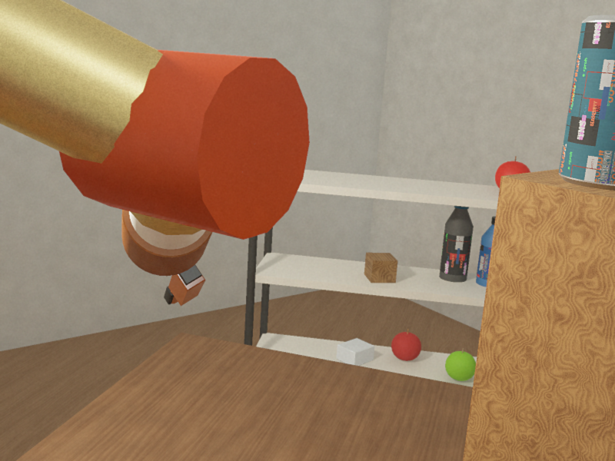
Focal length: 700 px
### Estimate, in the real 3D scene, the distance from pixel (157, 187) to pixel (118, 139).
About 3.2 centimeters.

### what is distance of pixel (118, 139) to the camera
About 35.1 centimeters.

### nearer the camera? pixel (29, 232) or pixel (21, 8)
Pixel (21, 8).

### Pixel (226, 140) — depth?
About 33.8 centimeters.

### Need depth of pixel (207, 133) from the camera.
About 32.6 centimeters.

